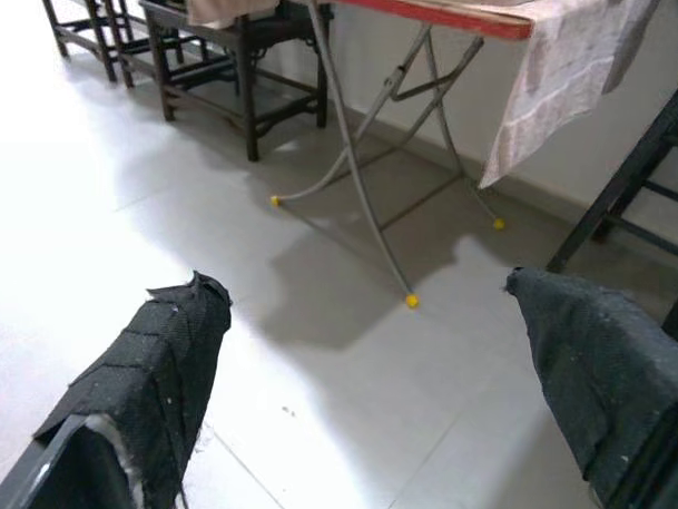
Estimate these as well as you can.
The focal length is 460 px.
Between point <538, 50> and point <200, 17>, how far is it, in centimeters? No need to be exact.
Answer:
85
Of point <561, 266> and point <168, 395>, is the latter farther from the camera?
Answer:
no
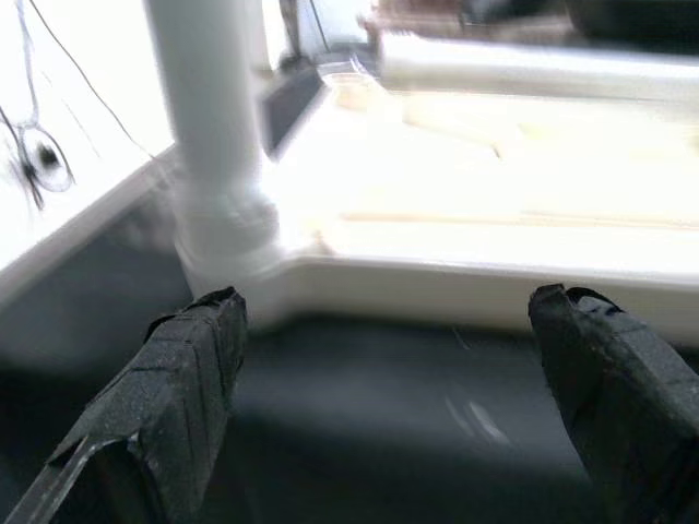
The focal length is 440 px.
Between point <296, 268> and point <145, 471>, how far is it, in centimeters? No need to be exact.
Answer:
16
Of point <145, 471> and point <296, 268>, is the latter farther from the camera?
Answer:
yes
